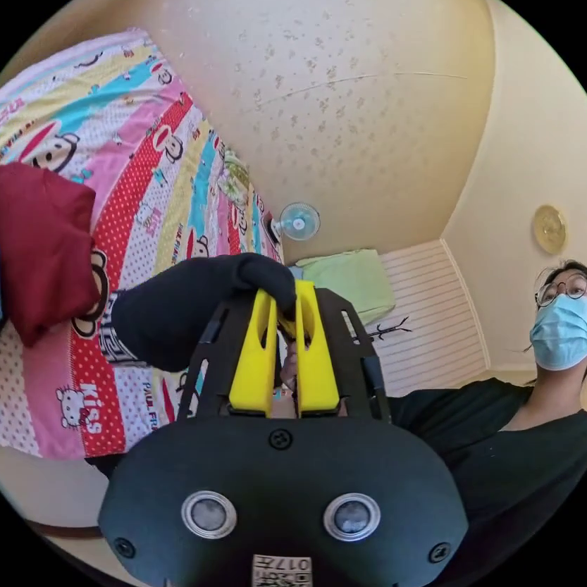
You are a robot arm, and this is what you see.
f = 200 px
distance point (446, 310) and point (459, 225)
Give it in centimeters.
approximately 118.1 cm
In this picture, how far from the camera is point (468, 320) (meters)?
approximately 2.173 m
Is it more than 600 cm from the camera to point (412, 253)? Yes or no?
no
